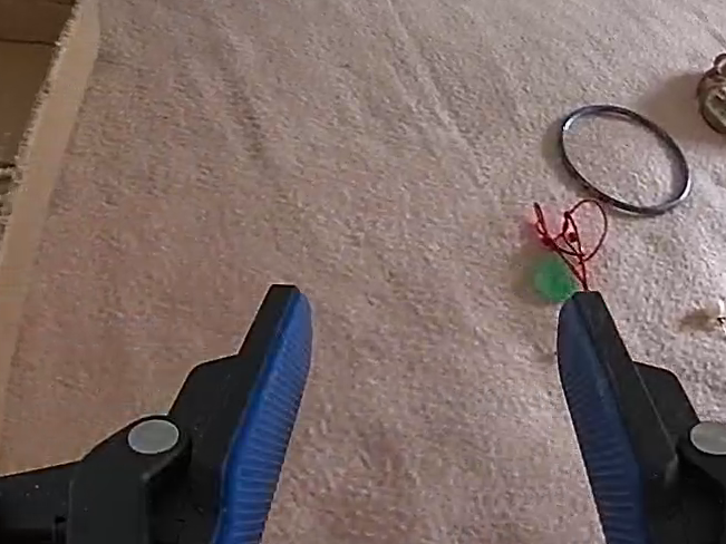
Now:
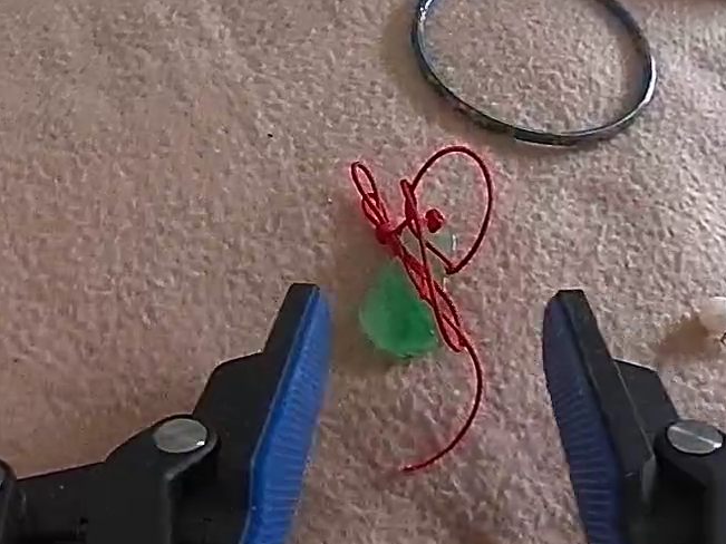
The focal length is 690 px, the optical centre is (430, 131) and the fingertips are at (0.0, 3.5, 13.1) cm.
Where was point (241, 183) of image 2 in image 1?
[471, 204]
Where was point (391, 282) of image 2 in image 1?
[551, 263]
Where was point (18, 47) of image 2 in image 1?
[319, 104]
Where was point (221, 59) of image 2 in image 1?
[452, 137]
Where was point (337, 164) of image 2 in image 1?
[521, 203]
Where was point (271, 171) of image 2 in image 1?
[487, 201]
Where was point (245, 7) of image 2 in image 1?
[463, 110]
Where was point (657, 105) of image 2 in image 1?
[689, 200]
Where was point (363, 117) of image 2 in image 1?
[533, 181]
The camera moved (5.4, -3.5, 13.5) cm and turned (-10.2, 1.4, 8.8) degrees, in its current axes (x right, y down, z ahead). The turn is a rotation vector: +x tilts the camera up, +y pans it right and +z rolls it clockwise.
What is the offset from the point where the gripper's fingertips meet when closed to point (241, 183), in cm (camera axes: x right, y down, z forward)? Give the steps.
Same point in image 1: (471, 204)
Lens distortion: small
Corrected for the turn = (471, 204) rotated by (10.2, -1.4, -8.8) degrees = (455, 75)
Parallax in x = 455 - 241 = 214 px
Pixels from centre = 455 - 430 = 25 px
Depth = (focal length * move right - pixels from centre * move ahead) / parallax = (690 * 5.4 - 25 * 13.5) / 214 = (3726 - 337.5) / 214 = 3388.5 / 214 = 15.8 cm
Right of the camera ~ -4.5 cm
Down from the camera ~ 1.2 cm
From the fingertips = (right, down, depth) - fingertips = (-4.5, 1.2, 15.8) - (0.0, 3.5, 13.1) = (-4.5, -2.3, 2.7) cm
If I closed now, would that point be between the fingertips? no
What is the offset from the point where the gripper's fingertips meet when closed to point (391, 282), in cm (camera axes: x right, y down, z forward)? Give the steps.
Same point in image 1: (551, 263)
Lens distortion: small
Corrected for the turn = (551, 263) rotated by (10.2, -1.4, -8.8) degrees = (541, 120)
Parallax in y = 120 - 282 = -162 px
Pixels from centre = 120 - 131 = -11 px
Depth = (focal length * move down - pixels from centre * move ahead) / parallax = (690 * (-3.5) - (-11) * 13.5) / (-162) = (-2415 - (-148.5)) / (-162) = -2266.5 / (-162) = 14.0 cm
Right of the camera = (x - centre x) * depth / focal length = (391 - 430) * 14.0 / 690 = -0.8 cm
Down from the camera = (y - centre y) * depth / focal length = (282 - 131) * 14.0 / 690 = 3.1 cm
From the fingertips = (right, down, depth) - fingertips = (-0.8, 3.1, 14.0) - (0.0, 3.5, 13.1) = (-0.8, -0.4, 0.9) cm
If I closed now, would that point be between the fingertips? maybe
